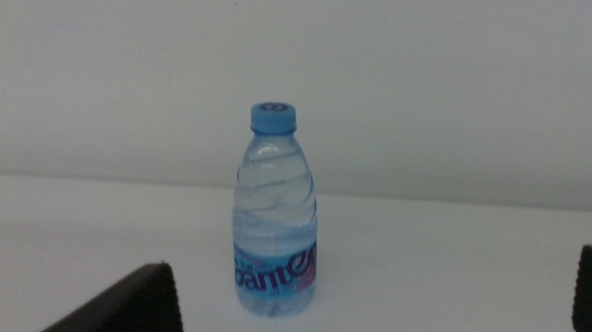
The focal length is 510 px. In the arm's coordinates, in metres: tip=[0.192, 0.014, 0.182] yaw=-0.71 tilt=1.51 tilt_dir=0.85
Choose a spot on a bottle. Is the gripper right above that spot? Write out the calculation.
Bottle: pixel (275, 205)
Spot straight below the gripper: below the image
Offset right in the image ≈ -0.054 m
Offset up in the image ≈ 0.225 m
Image right, in the arm's axes = (cos(yaw), sin(yaw)) = (cos(-0.71), sin(-0.71)) = (0.758, -0.652)
Image up, in the arm's axes = (-sin(yaw), cos(yaw)) = (0.652, 0.758)
Move = offset right × image right + offset up × image up = -0.054 × (0.758, -0.652) + 0.225 × (0.652, 0.758) = (0.106, 0.206) m
New position = tip + move = (0.192, 0.014) + (0.106, 0.206) = (0.298, 0.220) m
Distance to move = √(0.106² + 0.206²) = 0.232 m
Lined up (within 0.02 m)? 0.232 ≥ 0.02, so no
